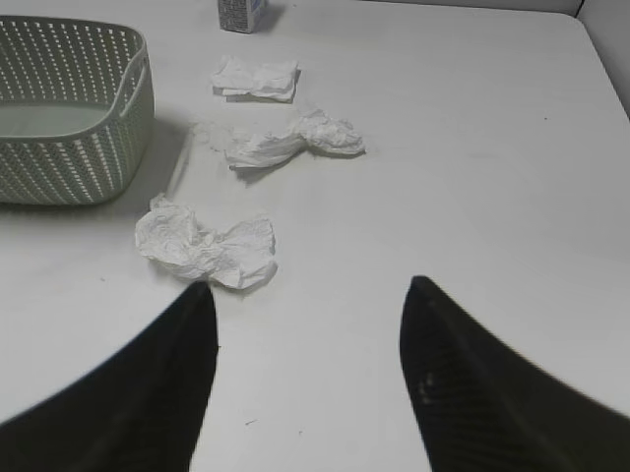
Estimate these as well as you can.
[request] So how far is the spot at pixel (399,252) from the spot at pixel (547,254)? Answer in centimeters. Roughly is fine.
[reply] Roughly 11 centimeters
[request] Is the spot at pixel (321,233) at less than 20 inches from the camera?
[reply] Yes
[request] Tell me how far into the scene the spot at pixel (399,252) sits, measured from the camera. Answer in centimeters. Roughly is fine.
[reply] Roughly 38 centimeters
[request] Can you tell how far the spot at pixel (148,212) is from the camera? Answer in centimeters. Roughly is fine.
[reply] Roughly 40 centimeters
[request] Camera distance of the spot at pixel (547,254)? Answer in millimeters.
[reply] Roughly 376 millimeters
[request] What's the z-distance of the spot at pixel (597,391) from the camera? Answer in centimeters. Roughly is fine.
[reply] Roughly 31 centimeters
